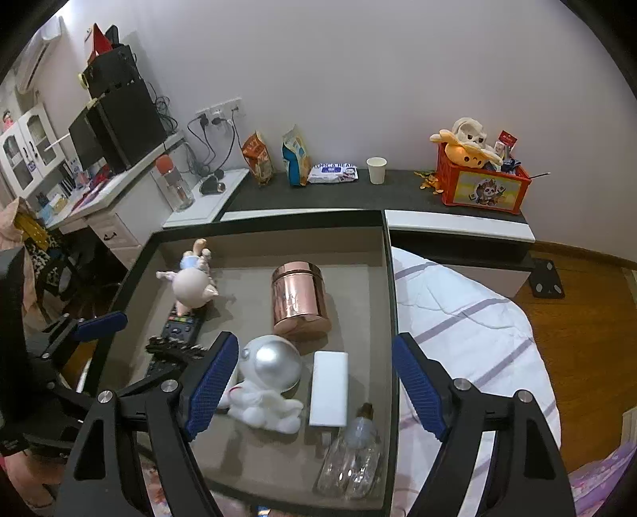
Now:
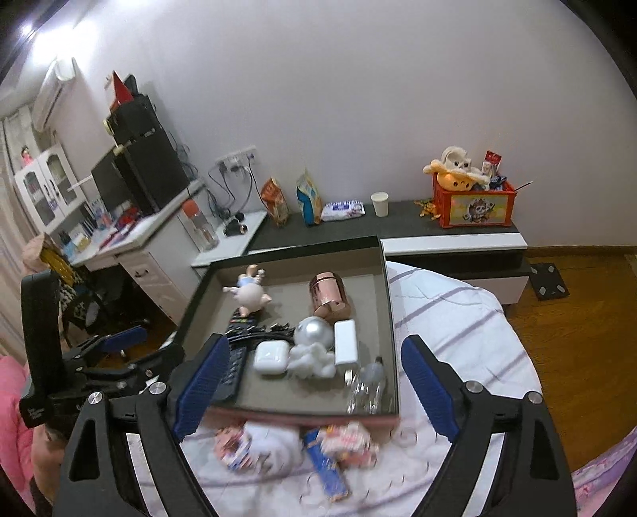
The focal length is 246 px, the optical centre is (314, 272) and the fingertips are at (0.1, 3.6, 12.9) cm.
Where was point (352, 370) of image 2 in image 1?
[333, 432]
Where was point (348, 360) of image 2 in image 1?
[330, 423]
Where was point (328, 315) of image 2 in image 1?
[297, 328]
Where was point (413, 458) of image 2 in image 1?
out of view
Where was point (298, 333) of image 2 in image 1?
[245, 363]
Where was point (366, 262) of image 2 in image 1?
[358, 246]
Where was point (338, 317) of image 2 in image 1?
[311, 332]
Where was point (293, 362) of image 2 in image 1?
[236, 411]
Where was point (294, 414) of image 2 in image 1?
[237, 491]
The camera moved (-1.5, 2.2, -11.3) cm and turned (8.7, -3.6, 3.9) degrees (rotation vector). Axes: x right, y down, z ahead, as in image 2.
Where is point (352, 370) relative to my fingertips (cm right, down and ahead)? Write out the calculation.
In image 1: (333, 432)
Lens distortion: too large to triangulate
Estimated depth ≈ 22.4 cm
Right of the camera ≈ 3.8 cm
Down from the camera ≈ 9.5 cm
Offset = (right, down, depth) - fingertips = (3.8, 9.5, 22.4) - (0.1, 3.6, 12.9) = (3.7, 5.9, 9.5) cm
Between the fingers? no
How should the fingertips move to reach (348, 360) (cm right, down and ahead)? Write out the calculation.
In image 1: (330, 423)
Lens distortion: too large to triangulate
Estimated depth ≈ 22.5 cm
Right of the camera ≈ 3.3 cm
Down from the camera ≈ 8.5 cm
Offset = (right, down, depth) - fingertips = (3.3, 8.5, 22.5) - (0.1, 3.6, 12.9) = (3.2, 4.9, 9.6) cm
Between the fingers? no
